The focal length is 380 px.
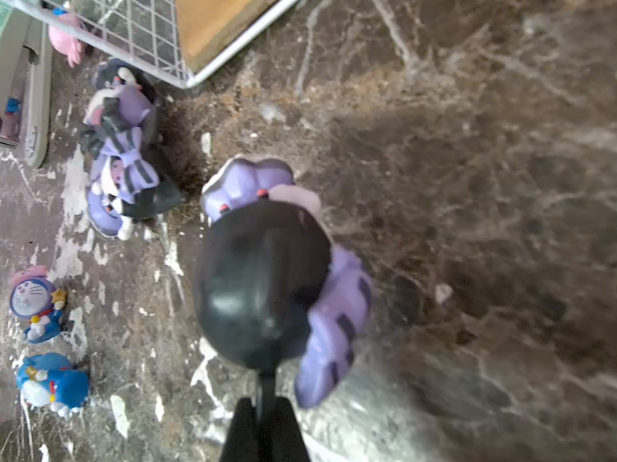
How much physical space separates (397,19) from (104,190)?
15.2 centimetres

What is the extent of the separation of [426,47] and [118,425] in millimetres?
223

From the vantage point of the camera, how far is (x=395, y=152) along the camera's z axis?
122 millimetres

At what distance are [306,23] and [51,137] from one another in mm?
281

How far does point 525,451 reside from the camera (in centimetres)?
9.9

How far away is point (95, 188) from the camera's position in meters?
0.179

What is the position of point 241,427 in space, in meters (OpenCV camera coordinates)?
(-0.015, 0.039, 0.083)

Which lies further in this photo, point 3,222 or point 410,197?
point 3,222

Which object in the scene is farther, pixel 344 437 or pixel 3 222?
pixel 3 222

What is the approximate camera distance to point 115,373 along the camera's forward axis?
0.681ft

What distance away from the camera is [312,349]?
79 mm

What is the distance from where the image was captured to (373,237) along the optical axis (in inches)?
4.88

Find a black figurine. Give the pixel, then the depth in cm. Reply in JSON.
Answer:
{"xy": [262, 286], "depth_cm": 7.4}

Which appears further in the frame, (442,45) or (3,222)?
(3,222)

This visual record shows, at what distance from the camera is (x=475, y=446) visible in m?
0.104

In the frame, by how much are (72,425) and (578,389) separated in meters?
0.267

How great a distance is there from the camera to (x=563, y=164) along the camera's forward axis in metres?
0.098

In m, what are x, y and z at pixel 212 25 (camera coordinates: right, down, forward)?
(-0.044, -0.087, 0.161)
